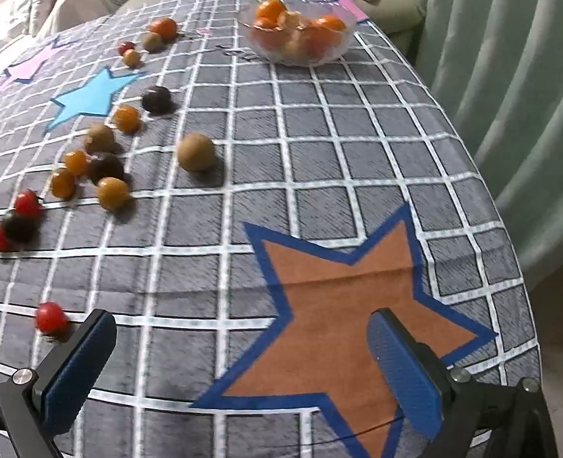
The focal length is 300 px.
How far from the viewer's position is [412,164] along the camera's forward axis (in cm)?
19.9

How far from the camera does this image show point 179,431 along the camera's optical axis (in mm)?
108

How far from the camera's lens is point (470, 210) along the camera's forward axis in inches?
6.93

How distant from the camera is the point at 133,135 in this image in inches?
8.38

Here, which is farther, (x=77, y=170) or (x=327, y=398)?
(x=77, y=170)

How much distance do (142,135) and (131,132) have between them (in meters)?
0.014

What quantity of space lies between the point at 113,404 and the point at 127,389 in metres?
0.012

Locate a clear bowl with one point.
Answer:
(337,45)

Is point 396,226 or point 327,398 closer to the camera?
point 327,398

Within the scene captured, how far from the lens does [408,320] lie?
14.1 centimetres

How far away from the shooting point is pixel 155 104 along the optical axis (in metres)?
0.217

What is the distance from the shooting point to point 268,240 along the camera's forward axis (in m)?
0.165

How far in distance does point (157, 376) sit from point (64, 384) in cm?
6.8

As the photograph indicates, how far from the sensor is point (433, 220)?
174mm

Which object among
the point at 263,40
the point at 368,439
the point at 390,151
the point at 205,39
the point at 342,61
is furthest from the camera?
the point at 205,39

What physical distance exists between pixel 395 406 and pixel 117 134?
0.890ft

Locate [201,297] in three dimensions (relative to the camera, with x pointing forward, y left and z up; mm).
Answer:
(146, 40, -35)

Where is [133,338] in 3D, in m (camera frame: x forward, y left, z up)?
(0.131, 0.074, -0.057)
